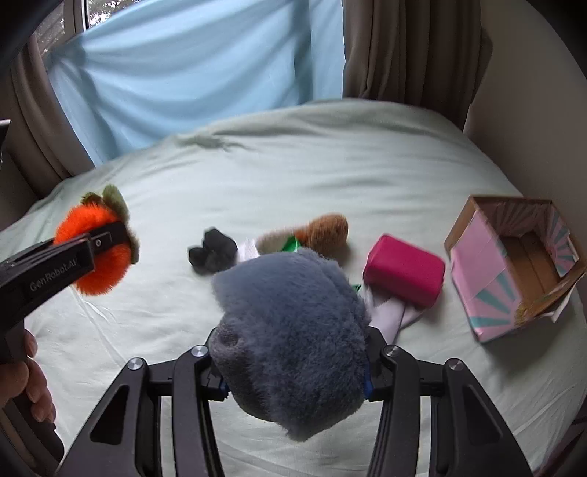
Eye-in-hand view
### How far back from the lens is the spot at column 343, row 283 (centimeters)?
I'd estimate 8.9 cm.

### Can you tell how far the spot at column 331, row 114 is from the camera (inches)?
Maybe 18.9 in.

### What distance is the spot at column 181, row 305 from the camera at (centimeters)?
Close to 24.5 cm.

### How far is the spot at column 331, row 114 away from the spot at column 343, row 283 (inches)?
Just about 20.8 in.

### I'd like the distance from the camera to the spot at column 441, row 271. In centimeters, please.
Close to 22.2 cm.

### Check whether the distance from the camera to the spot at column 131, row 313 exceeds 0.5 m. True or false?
False.

